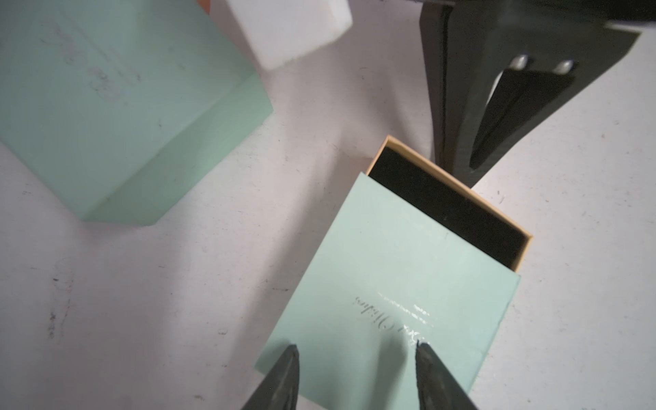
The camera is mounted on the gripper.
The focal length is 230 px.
A string stretched from the spot at x=213, y=50 to the spot at x=235, y=364 would measure 0.14 m.
The real-world distance between the spot at x=129, y=326 and the spot at x=301, y=317 is approximately 0.09 m.
Of the spot at x=455, y=173 and the spot at x=150, y=147, the camera is closer to the spot at x=150, y=147.
Between the spot at x=235, y=364 and the spot at x=213, y=50, the one lying at greater depth is the spot at x=235, y=364.
